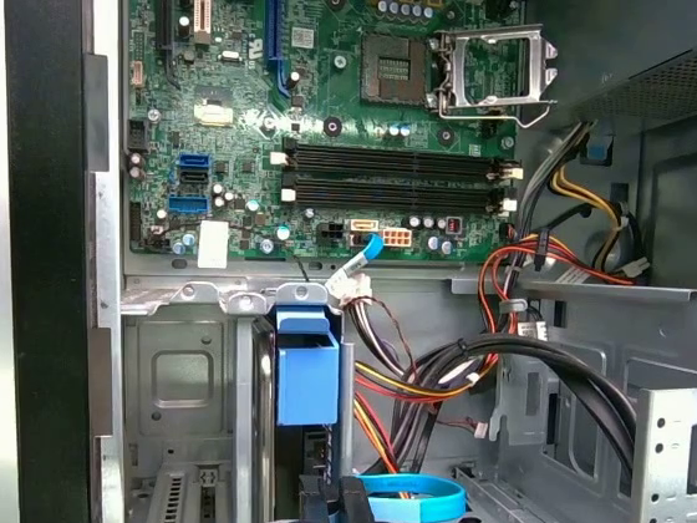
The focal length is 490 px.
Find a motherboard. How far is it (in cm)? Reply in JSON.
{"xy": [285, 123], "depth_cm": 29.9}
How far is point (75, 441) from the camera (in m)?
0.139
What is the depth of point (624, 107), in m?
0.292
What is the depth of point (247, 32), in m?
0.291
